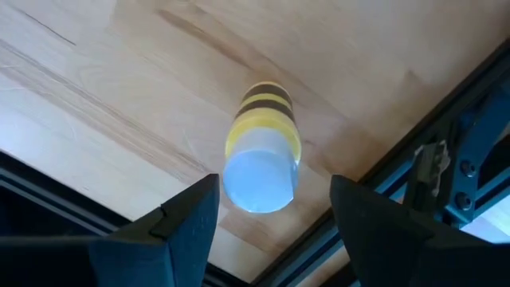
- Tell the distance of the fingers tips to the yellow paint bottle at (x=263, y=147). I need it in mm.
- 25 millimeters
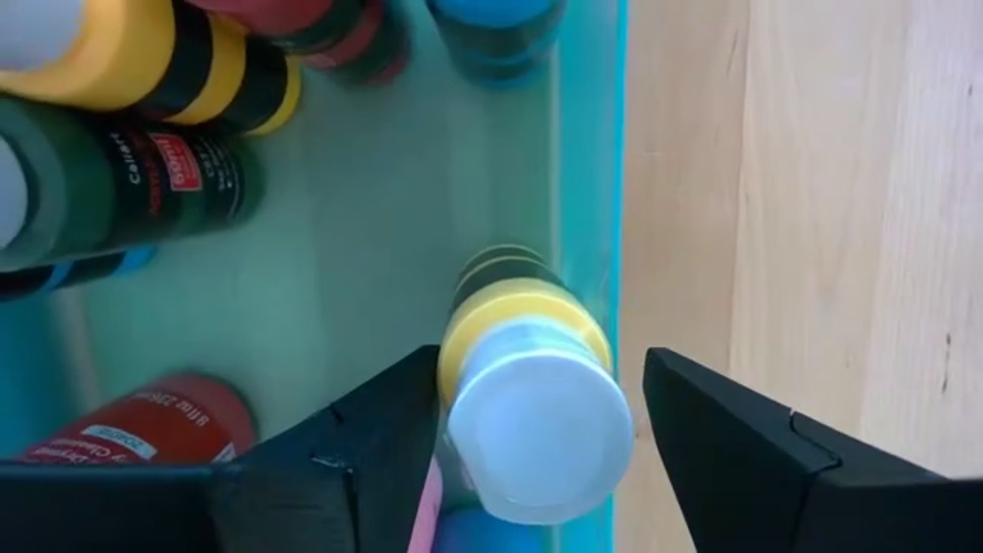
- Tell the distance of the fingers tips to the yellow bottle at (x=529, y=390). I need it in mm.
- 37 millimeters
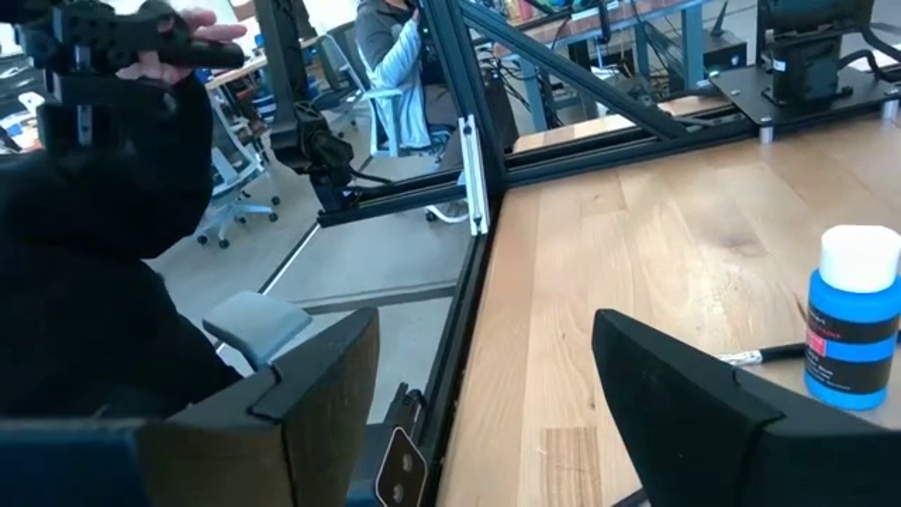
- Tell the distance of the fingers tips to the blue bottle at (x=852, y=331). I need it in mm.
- 211 millimeters
